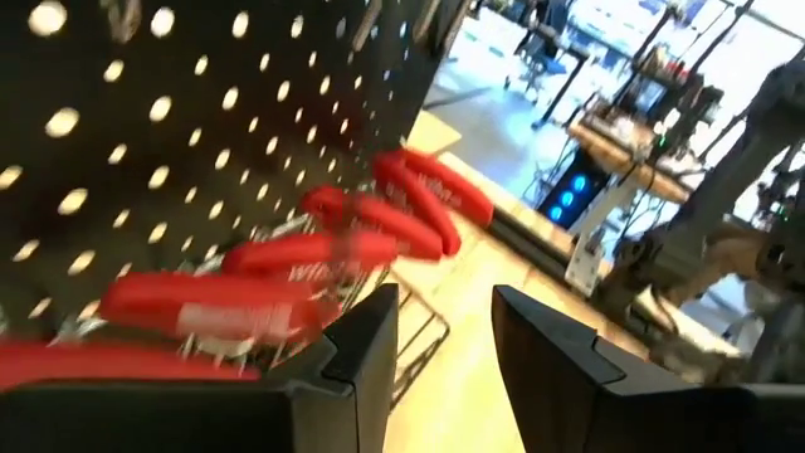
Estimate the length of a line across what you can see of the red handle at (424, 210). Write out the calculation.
Real size ≈ 7.2 cm
Endpoints: (375, 159), (460, 247)
Size in the image = √((460 − 375)² + (247 − 159)²) = 122 px
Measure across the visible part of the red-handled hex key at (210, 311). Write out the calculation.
Real size ≈ 2.0 cm
Endpoints: (209, 336), (213, 274)
Size in the image = √((213 − 209)² + (336 − 274)²) = 62 px
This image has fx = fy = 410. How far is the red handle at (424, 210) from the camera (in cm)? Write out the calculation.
Distance = focal length × real size ÷ size in the image = 410 × 7.2 ÷ 122 = 24.2 cm
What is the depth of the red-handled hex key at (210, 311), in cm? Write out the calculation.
Distance = focal length × real size ÷ size in the image = 410 × 2.0 ÷ 62 = 13.2 cm
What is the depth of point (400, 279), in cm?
54.6
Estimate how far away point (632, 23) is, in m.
3.292
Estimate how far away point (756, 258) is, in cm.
40.9
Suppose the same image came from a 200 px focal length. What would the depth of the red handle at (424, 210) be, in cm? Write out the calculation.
Distance = focal length × real size ÷ size in the image = 200 × 7.2 ÷ 122 = 11.8 cm
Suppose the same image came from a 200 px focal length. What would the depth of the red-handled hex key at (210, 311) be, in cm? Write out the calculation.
Distance = focal length × real size ÷ size in the image = 200 × 2.0 ÷ 62 = 6.5 cm
